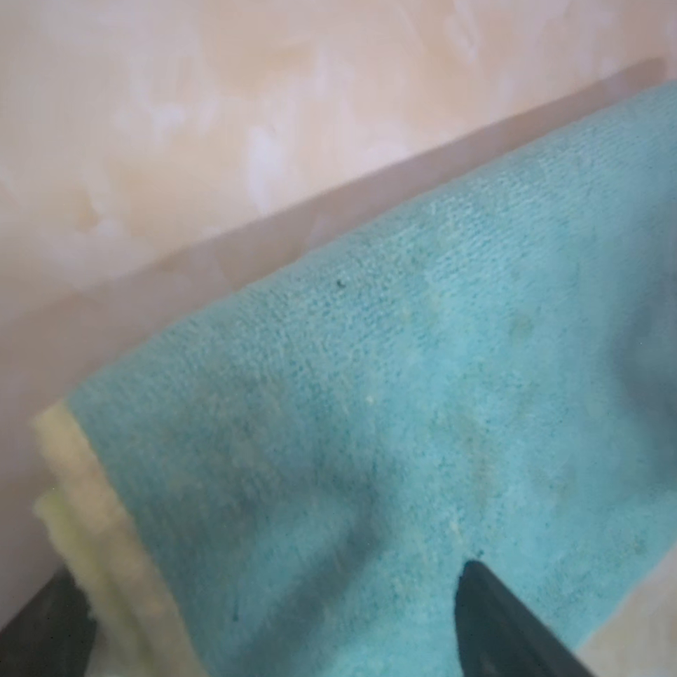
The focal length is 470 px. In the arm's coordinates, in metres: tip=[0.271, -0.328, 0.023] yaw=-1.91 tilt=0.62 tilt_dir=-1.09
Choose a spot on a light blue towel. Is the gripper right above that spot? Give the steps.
Light blue towel: pixel (449, 394)
Spot straight below the gripper: (265, 590)
Offset right in the image ≈ 0.052 m
Offset up in the image ≈ 0.033 m
Image right, in the arm's axes = (cos(yaw), sin(yaw)) = (cos(-1.91), sin(-1.91)) = (-0.333, -0.943)
Image up, in the arm's axes = (-sin(yaw), cos(yaw)) = (0.943, -0.333)
Move = offset right × image right + offset up × image up = 0.052 × (-0.333, -0.943) + 0.033 × (0.943, -0.333) = (0.014, -0.060) m
New position = tip + move = (0.271, -0.328) + (0.014, -0.060) = (0.285, -0.388) m
Length of the move = √(0.014² + (-0.060)²) = 0.062 m
Lined up (within 0.02 m)? 0.062 ≥ 0.02, so no
